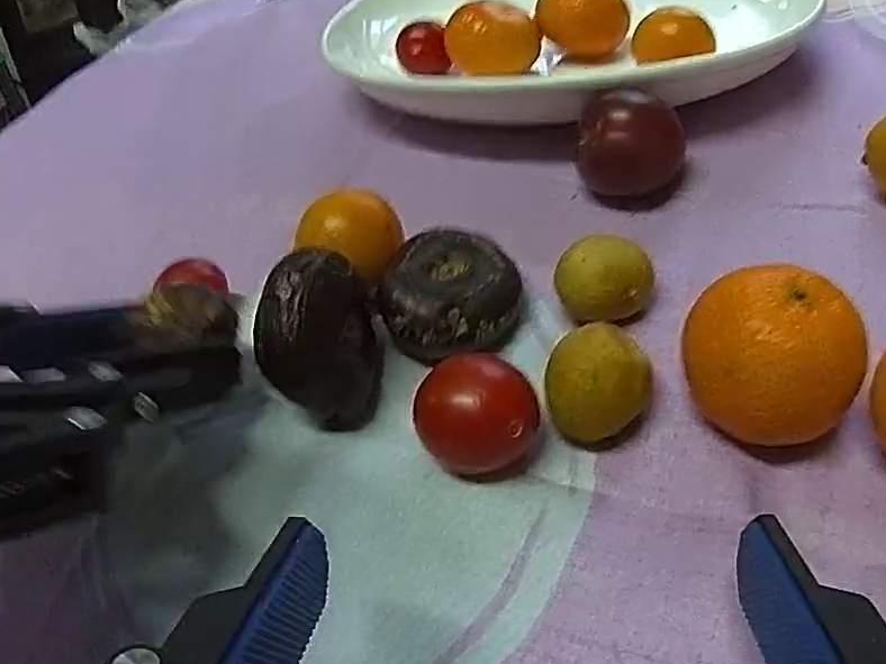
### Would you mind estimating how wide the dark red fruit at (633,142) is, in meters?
0.036

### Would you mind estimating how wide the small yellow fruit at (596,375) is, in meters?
0.027

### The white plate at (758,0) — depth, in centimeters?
33.5

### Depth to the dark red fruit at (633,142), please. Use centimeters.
22.2

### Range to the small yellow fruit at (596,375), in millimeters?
161

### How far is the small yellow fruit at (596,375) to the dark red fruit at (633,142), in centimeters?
9.8

